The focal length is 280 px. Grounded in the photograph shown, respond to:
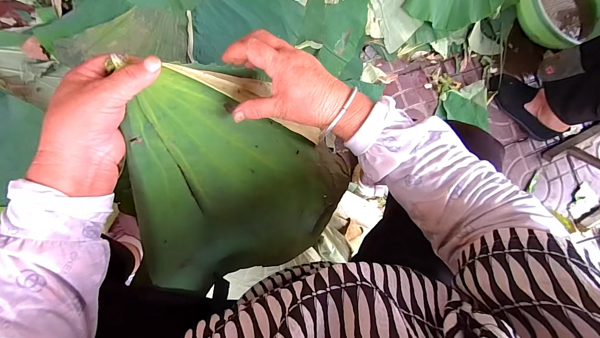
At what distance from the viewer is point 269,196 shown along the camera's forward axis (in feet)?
1.14

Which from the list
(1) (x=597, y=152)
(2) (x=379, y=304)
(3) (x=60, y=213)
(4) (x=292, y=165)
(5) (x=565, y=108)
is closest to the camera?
(2) (x=379, y=304)

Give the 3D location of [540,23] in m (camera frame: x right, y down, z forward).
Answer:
(0.690, -0.416, 0.795)

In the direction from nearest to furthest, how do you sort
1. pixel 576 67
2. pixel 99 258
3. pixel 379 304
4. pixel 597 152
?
pixel 379 304 < pixel 99 258 < pixel 576 67 < pixel 597 152

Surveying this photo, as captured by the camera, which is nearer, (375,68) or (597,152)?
(375,68)

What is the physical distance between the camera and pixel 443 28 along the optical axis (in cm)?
80.3

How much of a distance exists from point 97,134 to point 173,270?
0.598ft

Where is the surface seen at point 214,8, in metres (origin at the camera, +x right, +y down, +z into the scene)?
(-0.197, -0.370, 0.640)

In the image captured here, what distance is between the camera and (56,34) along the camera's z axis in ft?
2.01

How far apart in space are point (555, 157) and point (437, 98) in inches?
16.88

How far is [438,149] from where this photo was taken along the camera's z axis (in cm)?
26.6

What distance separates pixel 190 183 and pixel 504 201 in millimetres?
308

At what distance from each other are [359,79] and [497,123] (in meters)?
0.46

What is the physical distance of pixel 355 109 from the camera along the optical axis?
0.27 metres

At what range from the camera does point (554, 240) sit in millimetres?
216

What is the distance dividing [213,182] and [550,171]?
3.356ft

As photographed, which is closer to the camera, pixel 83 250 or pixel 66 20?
pixel 83 250

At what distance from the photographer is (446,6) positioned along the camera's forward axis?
778 mm

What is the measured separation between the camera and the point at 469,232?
25.9 centimetres

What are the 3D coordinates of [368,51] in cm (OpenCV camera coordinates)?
(19.4, -33.4, 78.5)

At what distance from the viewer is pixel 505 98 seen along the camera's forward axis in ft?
2.72

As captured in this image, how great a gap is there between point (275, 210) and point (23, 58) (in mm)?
734

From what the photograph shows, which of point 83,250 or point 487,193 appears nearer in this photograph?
point 83,250
